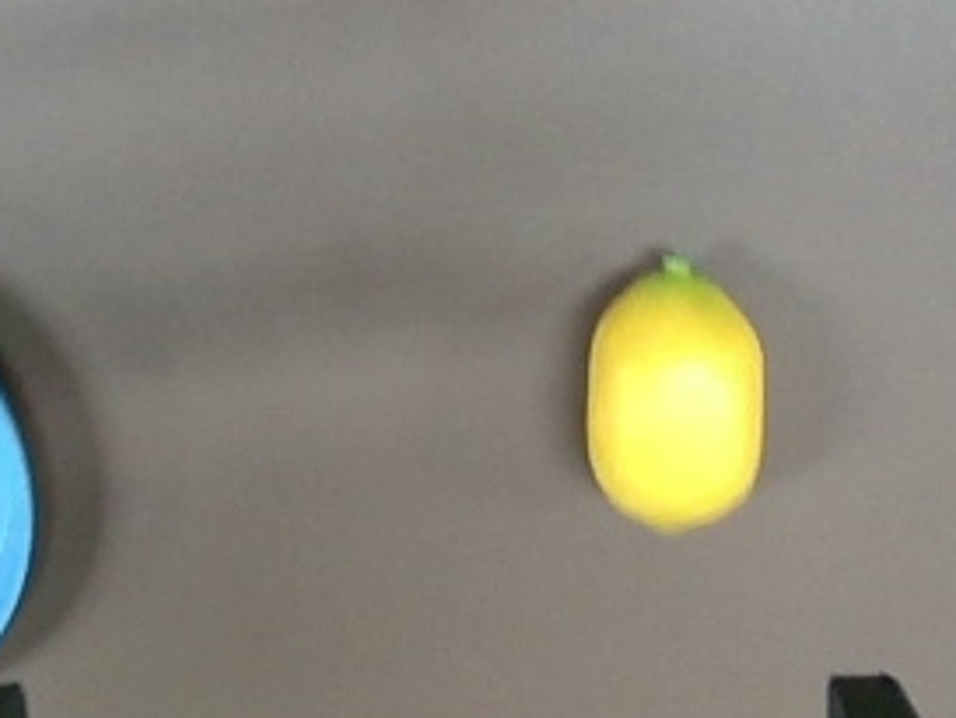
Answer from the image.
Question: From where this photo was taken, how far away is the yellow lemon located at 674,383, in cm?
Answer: 43.1 centimeters

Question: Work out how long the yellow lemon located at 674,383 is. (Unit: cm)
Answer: 9.0 centimeters

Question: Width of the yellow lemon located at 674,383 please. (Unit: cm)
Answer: 5.5 centimeters

